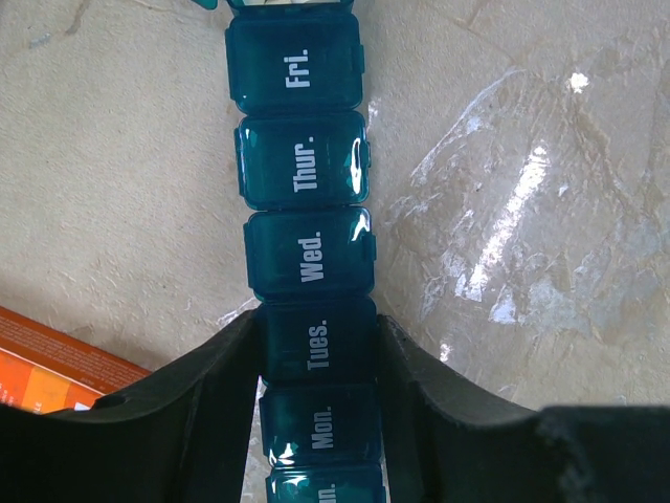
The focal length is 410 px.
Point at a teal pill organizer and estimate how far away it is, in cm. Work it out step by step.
Location: (308, 161)
Edges: (237, 165), (369, 157)
Size in pixels = √((369 - 237)² + (165 - 157)²) = 132 px
Physical size ≈ 4.1 cm
Depth = focal length × physical size / size in pixels = 410 × 4.1 / 132 = 12.7 cm
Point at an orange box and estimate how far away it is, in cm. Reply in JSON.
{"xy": [52, 371], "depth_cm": 14.4}
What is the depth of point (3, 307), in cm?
16.9
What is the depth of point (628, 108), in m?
0.133
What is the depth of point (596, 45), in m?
0.132
